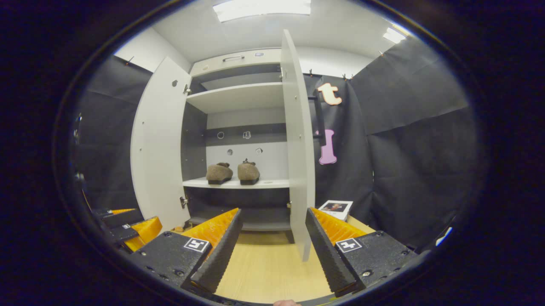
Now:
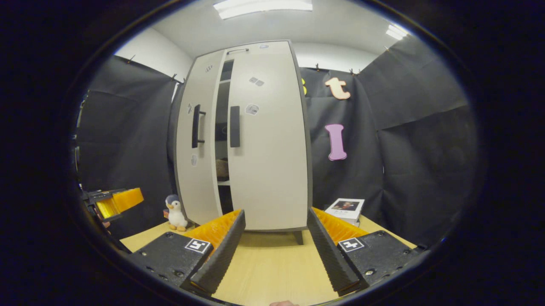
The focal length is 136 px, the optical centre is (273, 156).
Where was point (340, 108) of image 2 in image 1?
[331, 114]
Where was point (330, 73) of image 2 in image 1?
[322, 78]
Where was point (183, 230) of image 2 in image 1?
[181, 230]
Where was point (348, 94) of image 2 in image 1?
[340, 100]
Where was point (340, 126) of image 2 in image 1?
[331, 132]
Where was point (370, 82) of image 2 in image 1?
[362, 87]
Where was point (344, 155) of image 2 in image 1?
[334, 159]
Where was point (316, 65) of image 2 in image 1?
[310, 71]
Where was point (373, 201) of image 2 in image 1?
[362, 203]
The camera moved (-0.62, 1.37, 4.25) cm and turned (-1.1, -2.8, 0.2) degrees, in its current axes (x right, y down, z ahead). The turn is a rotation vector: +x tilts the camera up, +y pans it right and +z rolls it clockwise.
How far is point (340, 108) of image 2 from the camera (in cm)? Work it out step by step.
Match in image 1: (331, 114)
Lens distortion: too large to triangulate
Depth by eye: about 91.3 cm
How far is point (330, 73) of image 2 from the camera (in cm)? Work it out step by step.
Match in image 1: (322, 78)
Lens distortion: too large to triangulate
Depth by eye: about 96.4 cm
